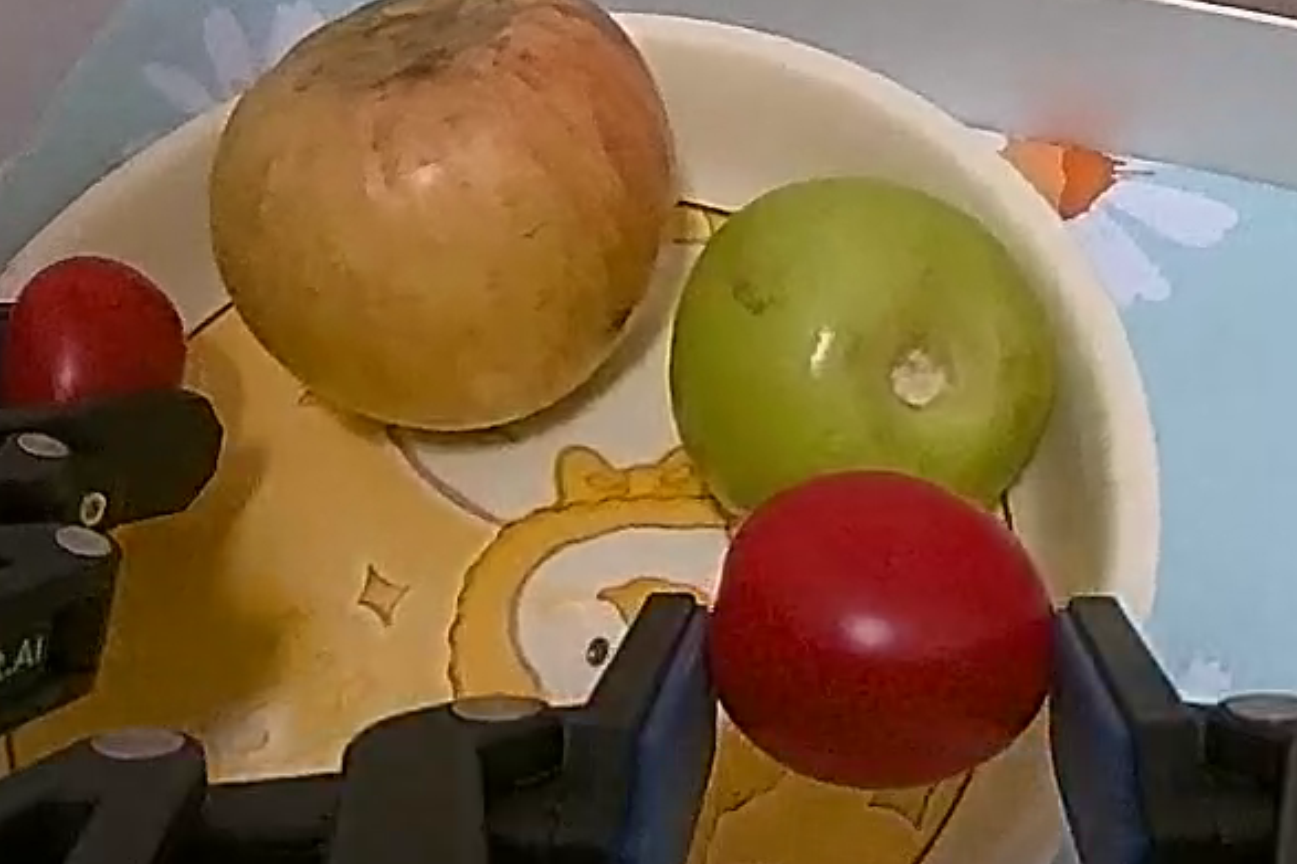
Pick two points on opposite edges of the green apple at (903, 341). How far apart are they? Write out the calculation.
Real size ≈ 5.2 cm
Opposite edges: (673, 351), (1053, 335)
Size in pixels = √((1053 − 673)² + (351 − 335)²) = 380 px
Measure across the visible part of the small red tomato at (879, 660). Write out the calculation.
Real size ≈ 2.7 cm
Opposite edges: (879, 471), (879, 787)
Size in pixels = 787 − 471 = 316 px
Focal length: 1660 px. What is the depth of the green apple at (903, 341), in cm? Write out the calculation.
Distance = focal length × real size ÷ size in pixels = 1660 × 5.2 ÷ 380 = 22.7 cm
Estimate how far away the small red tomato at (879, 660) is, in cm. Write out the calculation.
Distance = focal length × real size ÷ size in pixels = 1660 × 2.7 ÷ 316 = 14.2 cm
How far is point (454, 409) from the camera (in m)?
0.242
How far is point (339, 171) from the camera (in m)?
0.225
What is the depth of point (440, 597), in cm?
24.6
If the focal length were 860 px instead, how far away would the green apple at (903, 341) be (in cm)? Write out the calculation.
Distance = focal length × real size ÷ size in pixels = 860 × 5.2 ÷ 380 = 11.8 cm
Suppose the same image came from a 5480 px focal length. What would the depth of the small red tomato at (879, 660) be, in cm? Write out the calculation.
Distance = focal length × real size ÷ size in pixels = 5480 × 2.7 ÷ 316 = 46.8 cm
